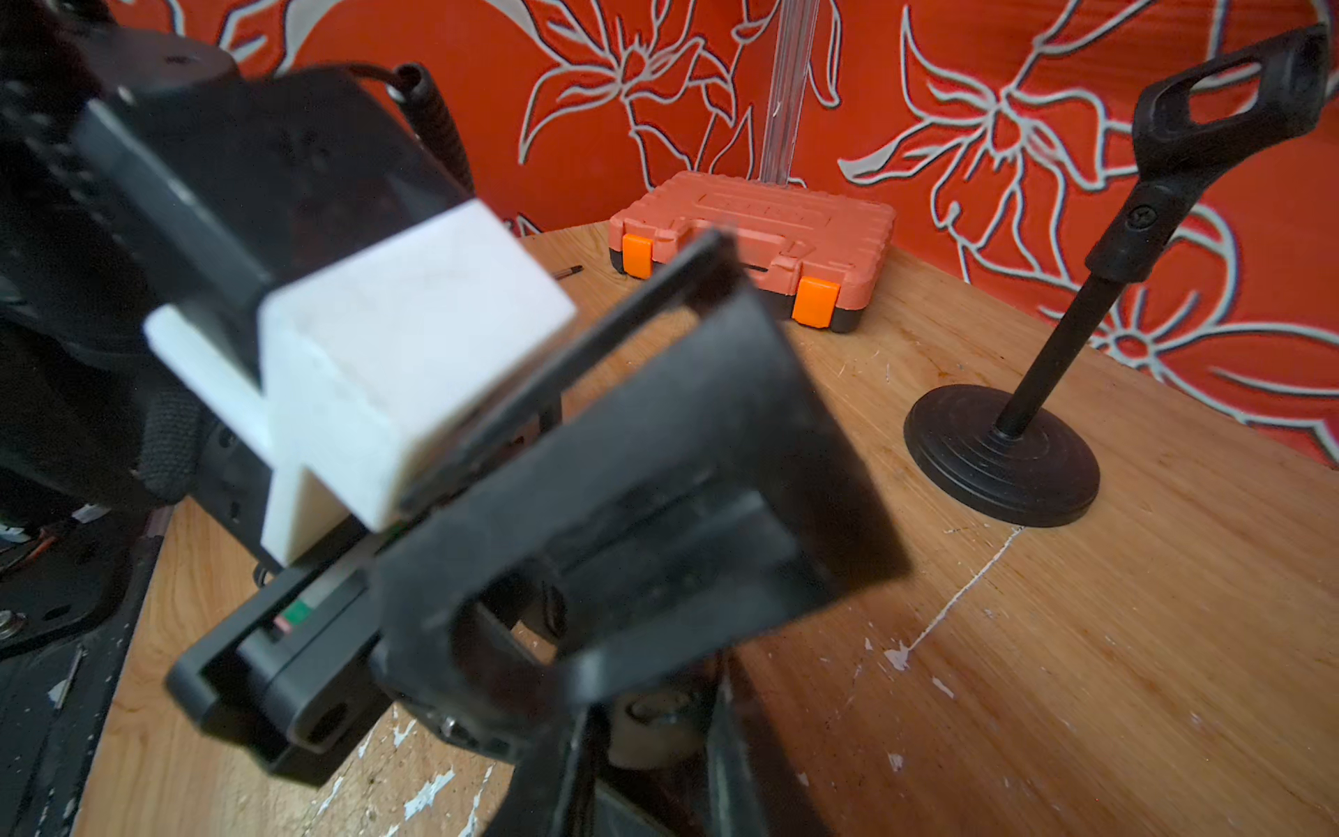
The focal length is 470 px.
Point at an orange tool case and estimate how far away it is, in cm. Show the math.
Position in the image: (816, 239)
Edges: (611, 218), (880, 272)
Size in pixels = √((880 - 611)² + (272 - 218)²) = 274 px
Real size ≈ 27.1 cm
Depth = focal length × real size / size in pixels = 470 × 27.1 / 274 = 46.5 cm
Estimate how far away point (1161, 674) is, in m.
0.228
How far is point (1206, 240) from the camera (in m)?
0.373
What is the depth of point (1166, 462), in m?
0.327
